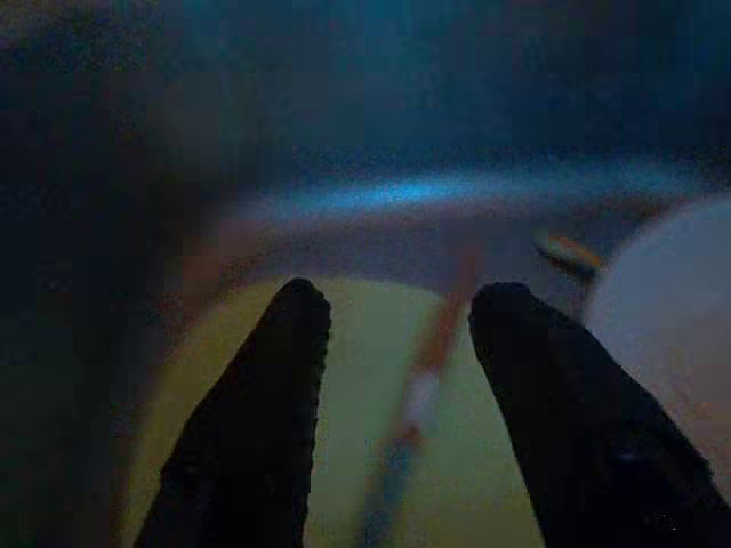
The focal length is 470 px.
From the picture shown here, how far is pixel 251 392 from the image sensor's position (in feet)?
0.22

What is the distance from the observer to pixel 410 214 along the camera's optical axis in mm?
317

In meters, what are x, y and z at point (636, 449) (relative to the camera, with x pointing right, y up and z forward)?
(0.034, -0.022, 0.058)

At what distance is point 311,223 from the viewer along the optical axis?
31.2 centimetres

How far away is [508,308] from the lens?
88 millimetres

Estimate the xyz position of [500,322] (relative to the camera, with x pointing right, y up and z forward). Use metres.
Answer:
(0.026, -0.009, 0.090)

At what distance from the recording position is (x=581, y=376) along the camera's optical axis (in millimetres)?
65

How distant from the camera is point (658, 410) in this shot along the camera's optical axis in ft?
0.20

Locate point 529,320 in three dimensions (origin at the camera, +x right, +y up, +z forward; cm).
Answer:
(2.8, -0.7, 8.0)

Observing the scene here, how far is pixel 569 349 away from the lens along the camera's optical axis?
70 millimetres

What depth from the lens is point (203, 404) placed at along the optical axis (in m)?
0.07

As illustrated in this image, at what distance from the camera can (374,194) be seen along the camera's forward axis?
12.43 inches

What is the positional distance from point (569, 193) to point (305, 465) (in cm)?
29.8
